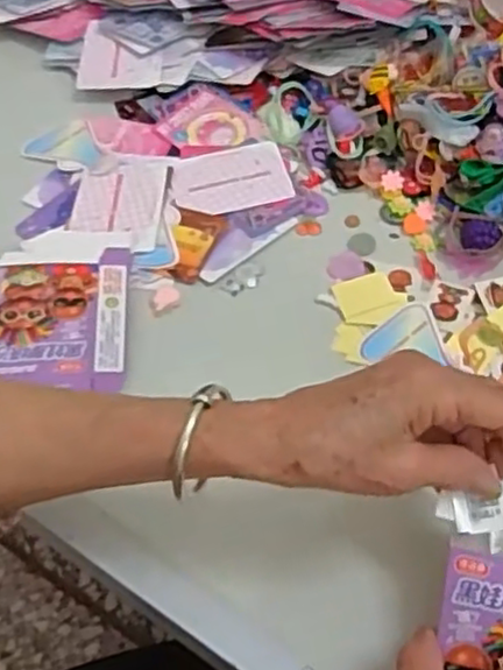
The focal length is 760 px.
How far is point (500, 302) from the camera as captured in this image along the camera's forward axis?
0.51m

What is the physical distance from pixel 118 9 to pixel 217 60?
10.0 cm

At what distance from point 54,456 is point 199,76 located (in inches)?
16.18

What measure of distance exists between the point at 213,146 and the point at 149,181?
2.49 inches

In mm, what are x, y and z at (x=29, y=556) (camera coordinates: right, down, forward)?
(-294, 304, 1121)

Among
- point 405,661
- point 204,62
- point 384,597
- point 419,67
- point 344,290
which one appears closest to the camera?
point 405,661

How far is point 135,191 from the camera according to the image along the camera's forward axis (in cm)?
60.0

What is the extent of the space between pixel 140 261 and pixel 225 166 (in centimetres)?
11.1

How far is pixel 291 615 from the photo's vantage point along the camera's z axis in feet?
1.38

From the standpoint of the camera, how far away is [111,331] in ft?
1.71

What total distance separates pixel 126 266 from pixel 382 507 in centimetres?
24.5

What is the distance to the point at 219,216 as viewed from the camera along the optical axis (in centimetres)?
58.4

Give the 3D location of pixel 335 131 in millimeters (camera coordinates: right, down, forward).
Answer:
(68, -161, 595)

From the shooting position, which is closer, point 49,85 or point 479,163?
point 479,163

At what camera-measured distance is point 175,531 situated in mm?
453

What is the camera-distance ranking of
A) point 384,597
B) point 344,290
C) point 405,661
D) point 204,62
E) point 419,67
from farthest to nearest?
point 204,62 > point 419,67 > point 344,290 > point 384,597 > point 405,661

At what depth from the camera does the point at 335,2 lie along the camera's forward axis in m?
0.63

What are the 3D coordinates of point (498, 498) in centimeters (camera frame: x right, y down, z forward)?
(12.0, 7.9, 35.5)

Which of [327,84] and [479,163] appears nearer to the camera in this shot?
[479,163]

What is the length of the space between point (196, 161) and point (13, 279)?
6.60 inches

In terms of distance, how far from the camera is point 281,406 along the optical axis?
0.34 m

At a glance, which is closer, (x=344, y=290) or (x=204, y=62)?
(x=344, y=290)

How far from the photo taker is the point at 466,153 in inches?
22.54
